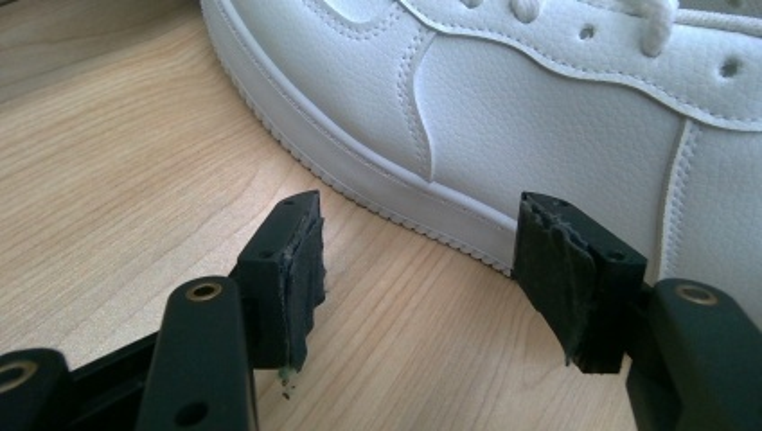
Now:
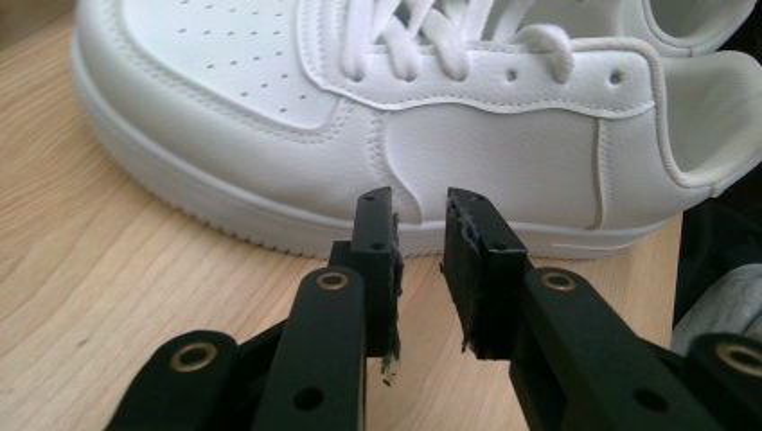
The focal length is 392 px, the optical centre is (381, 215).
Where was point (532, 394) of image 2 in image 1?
on the gripper
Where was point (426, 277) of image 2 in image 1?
hidden
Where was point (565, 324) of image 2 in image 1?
on the gripper
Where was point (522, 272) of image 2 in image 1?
on the gripper
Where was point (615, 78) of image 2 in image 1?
moved
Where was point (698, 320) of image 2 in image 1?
out of view
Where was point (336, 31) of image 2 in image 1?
out of view
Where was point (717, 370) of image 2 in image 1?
on the gripper
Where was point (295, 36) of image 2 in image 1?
out of view
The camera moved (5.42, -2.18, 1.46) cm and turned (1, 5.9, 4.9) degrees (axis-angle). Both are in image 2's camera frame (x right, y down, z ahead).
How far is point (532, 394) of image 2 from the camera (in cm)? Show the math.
Match in image 1: it moves with the camera, so can't triangulate
Depth ≈ 7.0 cm
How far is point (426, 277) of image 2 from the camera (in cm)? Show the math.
Match in image 1: hidden, so can't triangulate
Depth ≈ 17.7 cm
